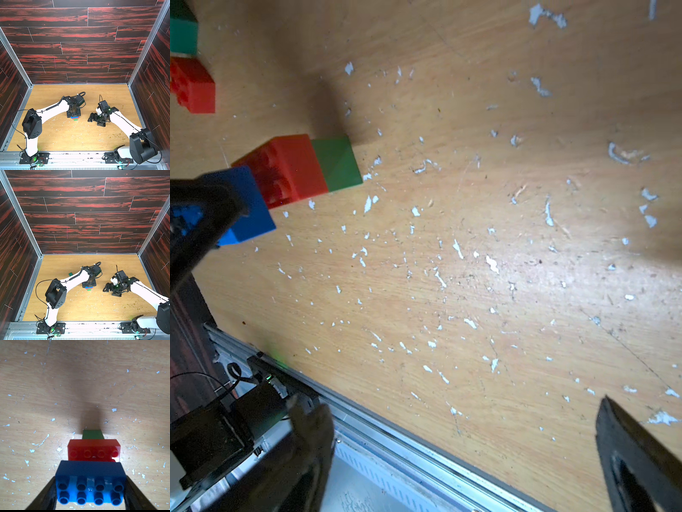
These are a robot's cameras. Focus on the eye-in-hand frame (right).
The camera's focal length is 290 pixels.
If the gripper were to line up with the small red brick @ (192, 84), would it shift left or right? The answer is left.
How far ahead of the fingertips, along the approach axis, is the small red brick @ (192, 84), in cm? 22.5 cm forward.
